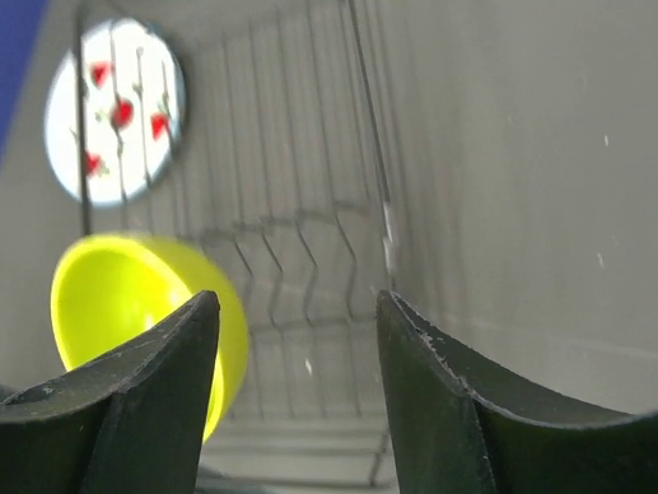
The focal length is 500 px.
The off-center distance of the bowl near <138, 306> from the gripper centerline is 9 cm left.
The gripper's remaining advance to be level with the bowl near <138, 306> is 7 cm.
